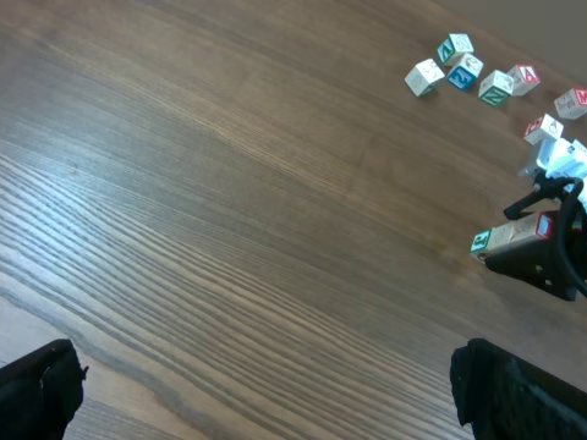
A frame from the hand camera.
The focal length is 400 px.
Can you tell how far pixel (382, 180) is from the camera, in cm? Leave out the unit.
46.5

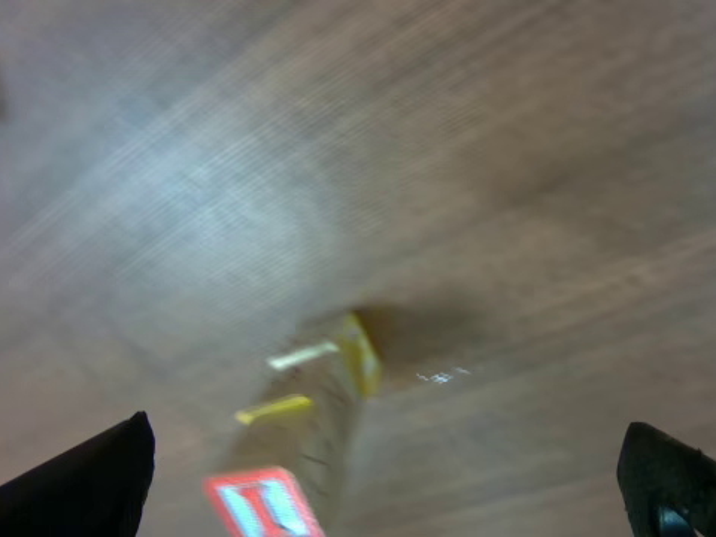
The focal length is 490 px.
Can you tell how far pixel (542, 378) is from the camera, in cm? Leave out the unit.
20.6

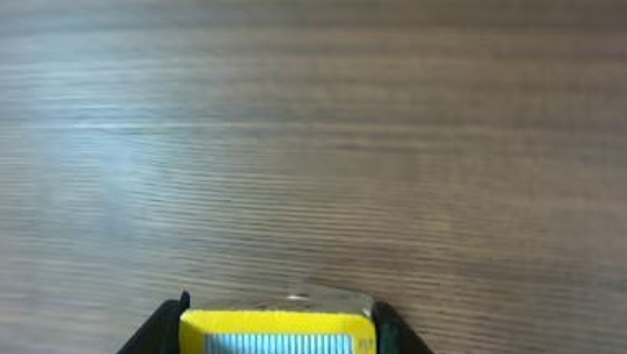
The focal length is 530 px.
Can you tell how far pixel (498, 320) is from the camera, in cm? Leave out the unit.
22.1

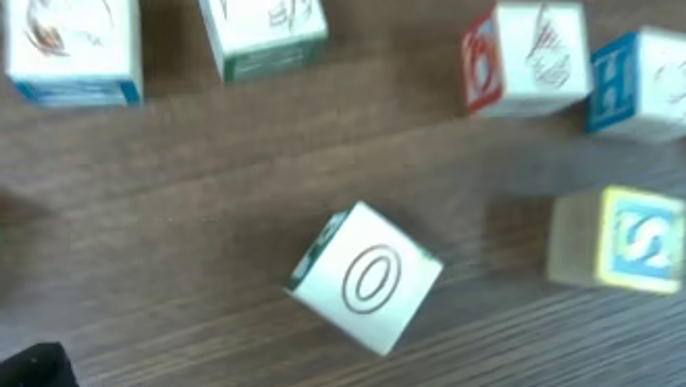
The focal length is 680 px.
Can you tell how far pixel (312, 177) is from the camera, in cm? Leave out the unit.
21.8

